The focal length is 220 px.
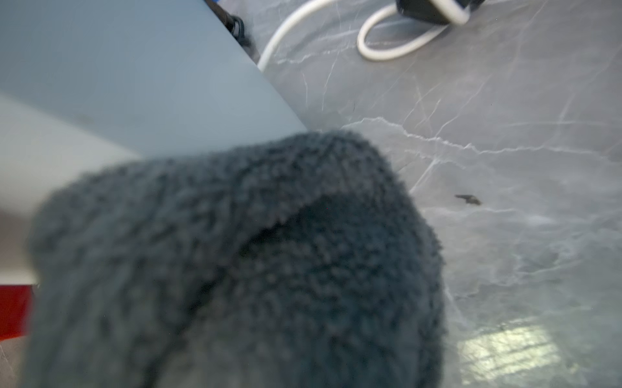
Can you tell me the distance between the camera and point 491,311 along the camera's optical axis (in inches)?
4.54

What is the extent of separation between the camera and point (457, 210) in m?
0.133

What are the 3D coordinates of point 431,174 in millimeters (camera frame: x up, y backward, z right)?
(10, -144, 84)

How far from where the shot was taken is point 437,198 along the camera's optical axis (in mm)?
139

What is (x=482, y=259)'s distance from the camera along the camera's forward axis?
4.82 inches

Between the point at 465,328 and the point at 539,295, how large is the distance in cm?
3.8

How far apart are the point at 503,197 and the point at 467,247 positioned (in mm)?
34

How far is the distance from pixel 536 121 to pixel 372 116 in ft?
0.316

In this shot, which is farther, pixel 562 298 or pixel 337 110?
pixel 337 110

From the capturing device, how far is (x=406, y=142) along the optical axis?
0.515ft

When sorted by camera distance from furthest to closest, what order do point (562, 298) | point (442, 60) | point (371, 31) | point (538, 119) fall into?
1. point (371, 31)
2. point (442, 60)
3. point (538, 119)
4. point (562, 298)

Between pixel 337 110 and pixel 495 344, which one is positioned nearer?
pixel 495 344

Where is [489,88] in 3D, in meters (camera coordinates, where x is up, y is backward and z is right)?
(0.063, -0.144, 0.122)

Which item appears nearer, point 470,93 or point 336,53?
point 470,93

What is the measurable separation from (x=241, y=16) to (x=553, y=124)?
1.092 ft

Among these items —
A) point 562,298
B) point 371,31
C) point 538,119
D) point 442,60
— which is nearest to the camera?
point 562,298

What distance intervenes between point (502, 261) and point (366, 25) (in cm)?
19.5

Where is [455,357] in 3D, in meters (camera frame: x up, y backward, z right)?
(-0.083, -0.116, 0.080)

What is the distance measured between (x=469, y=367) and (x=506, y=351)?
0.019 m

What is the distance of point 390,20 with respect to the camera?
0.191 m

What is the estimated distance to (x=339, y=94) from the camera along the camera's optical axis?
0.191m

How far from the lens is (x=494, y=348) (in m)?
0.111

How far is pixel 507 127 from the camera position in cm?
13.4
